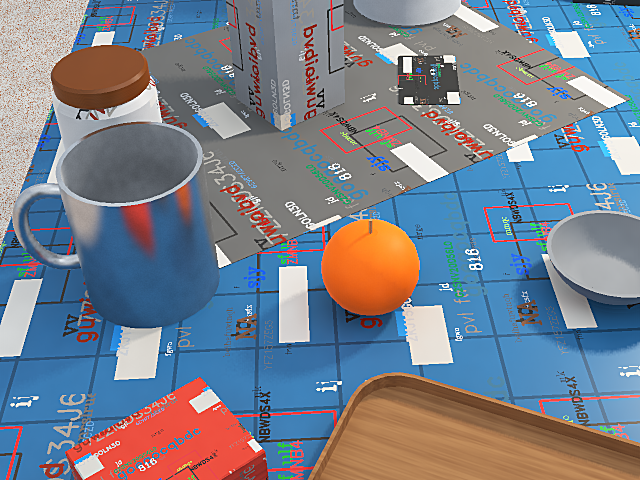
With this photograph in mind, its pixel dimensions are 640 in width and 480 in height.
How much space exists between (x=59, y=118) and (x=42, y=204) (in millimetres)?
109

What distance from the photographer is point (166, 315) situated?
578 millimetres

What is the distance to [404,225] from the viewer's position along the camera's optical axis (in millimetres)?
655

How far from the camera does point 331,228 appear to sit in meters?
0.655

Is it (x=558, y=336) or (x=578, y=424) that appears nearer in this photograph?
(x=578, y=424)

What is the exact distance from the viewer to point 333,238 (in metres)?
0.570

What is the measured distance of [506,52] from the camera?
2.770ft

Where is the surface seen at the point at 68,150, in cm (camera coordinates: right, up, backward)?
(-15.8, 5.6, -56.2)

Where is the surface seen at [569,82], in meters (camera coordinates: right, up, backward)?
(0.223, 0.141, -0.799)

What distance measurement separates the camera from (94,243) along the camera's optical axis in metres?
0.541

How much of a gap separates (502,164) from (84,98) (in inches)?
12.83

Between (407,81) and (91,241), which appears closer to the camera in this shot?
(91,241)

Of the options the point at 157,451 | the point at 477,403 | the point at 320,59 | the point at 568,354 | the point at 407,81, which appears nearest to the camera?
the point at 157,451

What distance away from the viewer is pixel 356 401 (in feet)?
1.710

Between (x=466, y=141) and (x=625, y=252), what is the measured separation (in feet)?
0.570

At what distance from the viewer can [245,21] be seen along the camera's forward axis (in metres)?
0.723

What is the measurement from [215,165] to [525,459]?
1.150 ft
